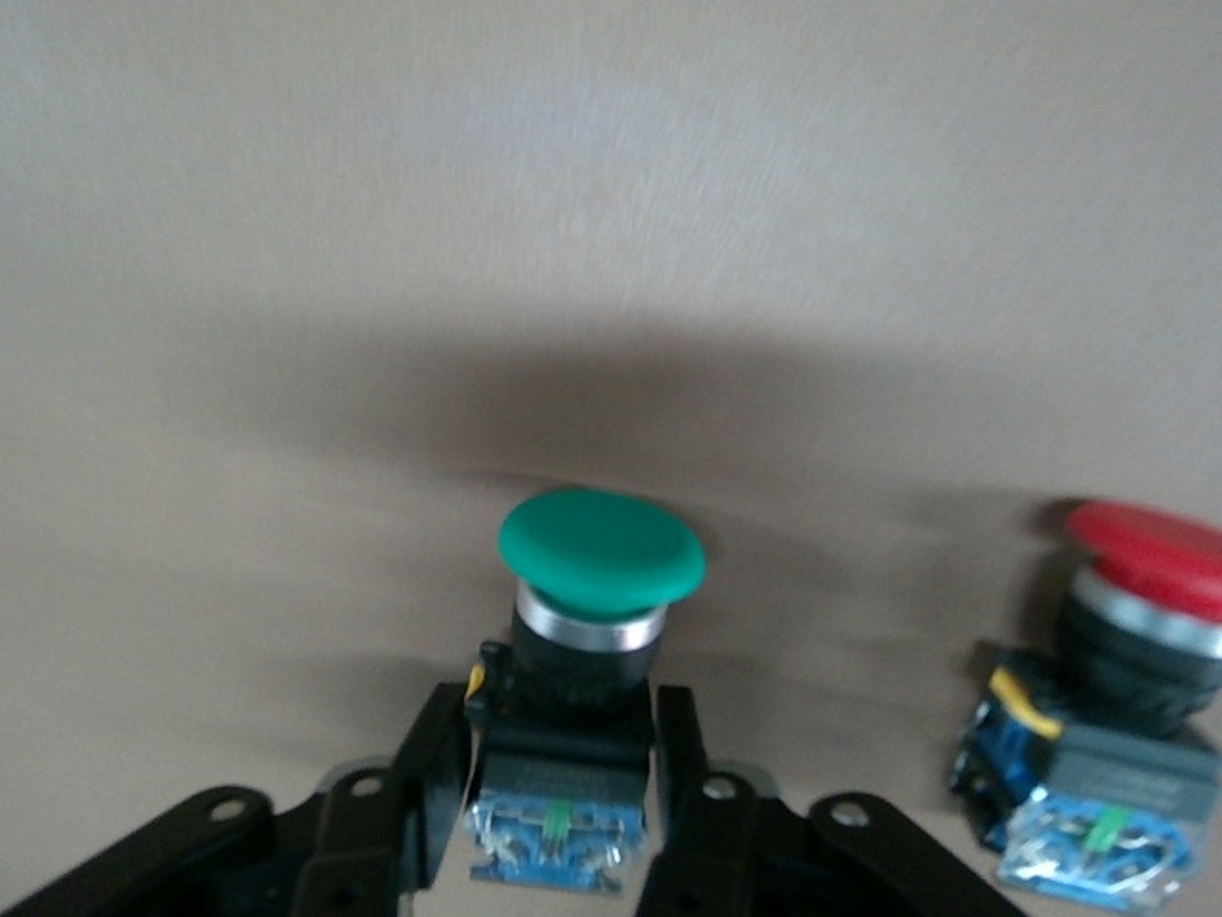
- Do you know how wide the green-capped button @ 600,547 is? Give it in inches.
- About 1.5 inches
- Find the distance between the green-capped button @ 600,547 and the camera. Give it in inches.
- About 5.3 inches
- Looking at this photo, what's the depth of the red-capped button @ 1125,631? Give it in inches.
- About 5.5 inches
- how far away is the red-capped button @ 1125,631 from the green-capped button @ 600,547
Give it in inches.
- About 4.0 inches
